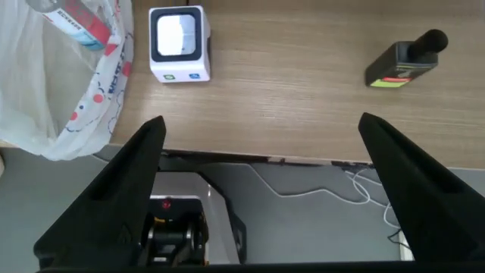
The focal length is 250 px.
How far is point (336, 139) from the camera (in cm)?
43.2
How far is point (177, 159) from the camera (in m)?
1.157
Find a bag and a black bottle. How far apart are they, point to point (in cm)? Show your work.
Bag: pixel (63, 80), depth ≈ 46.2 cm
Black bottle: pixel (408, 59), depth ≈ 34.9 cm
Difference in the image plane ≈ 57.2 cm
Depth difference = 46.2 − 34.9 = 11.3 cm
Distance = √(difference in the image plane² + depth difference²) = √(57.2² + 11.3²) = 58.3 cm
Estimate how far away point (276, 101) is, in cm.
44.4
